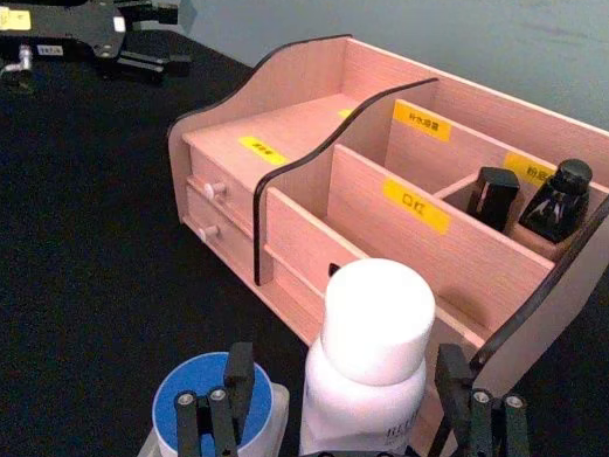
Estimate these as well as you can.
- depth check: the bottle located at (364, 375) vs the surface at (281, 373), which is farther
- The surface at (281, 373).
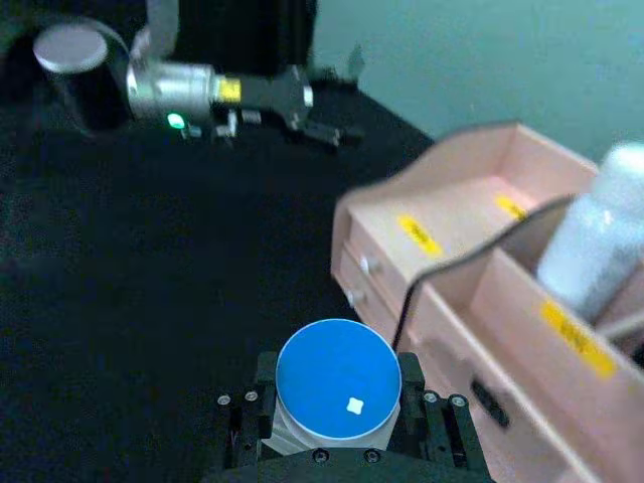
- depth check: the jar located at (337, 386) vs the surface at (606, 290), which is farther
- The surface at (606, 290).
